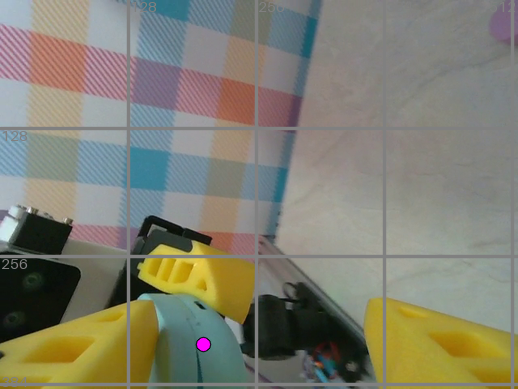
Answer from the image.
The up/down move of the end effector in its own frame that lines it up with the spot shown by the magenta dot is 1.0 cm down.
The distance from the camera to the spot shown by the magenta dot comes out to 9.5 cm.
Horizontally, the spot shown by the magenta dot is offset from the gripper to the left.
